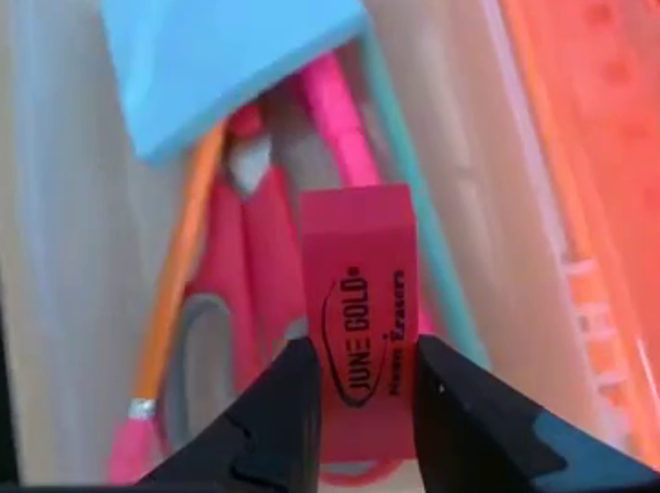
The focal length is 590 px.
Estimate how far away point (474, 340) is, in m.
0.15
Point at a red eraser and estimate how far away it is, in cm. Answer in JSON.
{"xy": [357, 229], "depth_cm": 9.2}
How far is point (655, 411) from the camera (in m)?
0.14
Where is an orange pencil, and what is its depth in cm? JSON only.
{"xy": [138, 440], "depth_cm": 16.2}
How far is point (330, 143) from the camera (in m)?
0.17
